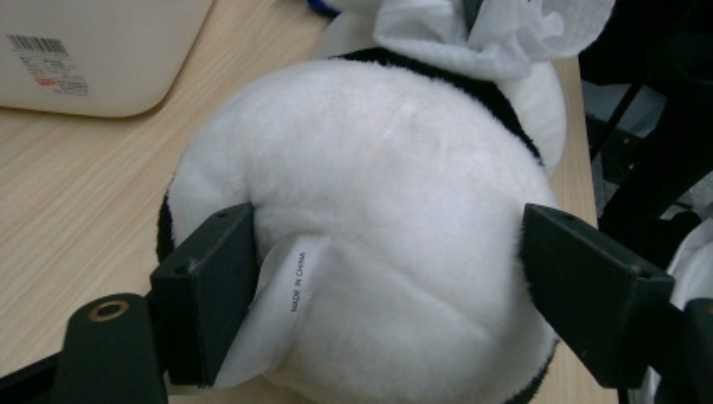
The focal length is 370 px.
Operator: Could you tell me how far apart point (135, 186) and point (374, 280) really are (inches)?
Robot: 7.6
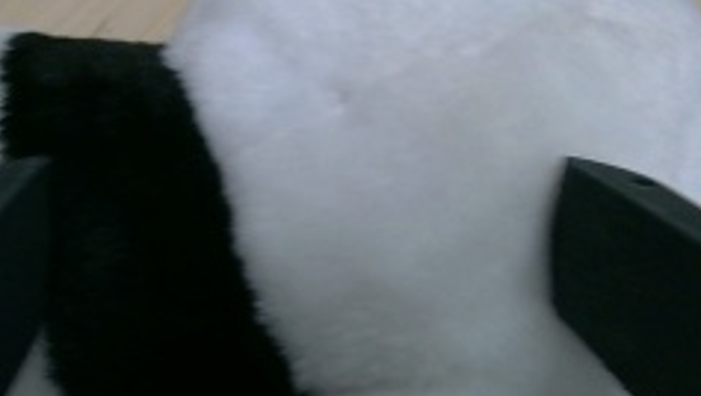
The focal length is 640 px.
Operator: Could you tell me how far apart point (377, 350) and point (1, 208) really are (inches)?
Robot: 2.2
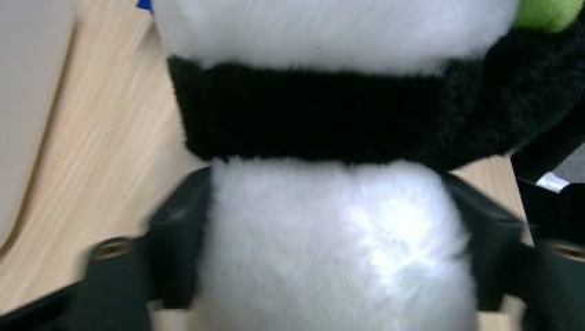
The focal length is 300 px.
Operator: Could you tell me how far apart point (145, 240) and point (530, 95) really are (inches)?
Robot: 3.9
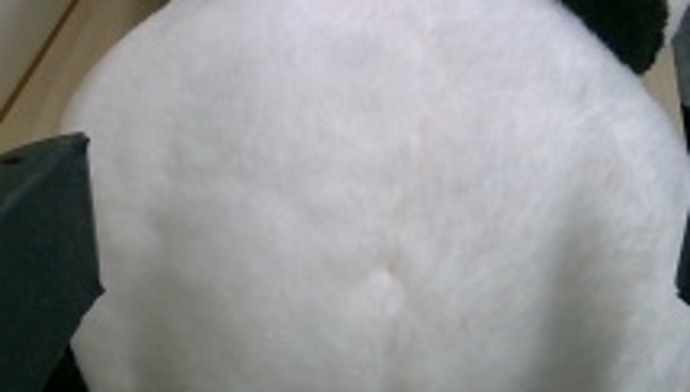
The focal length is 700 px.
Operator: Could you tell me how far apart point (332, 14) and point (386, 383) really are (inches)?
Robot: 2.4
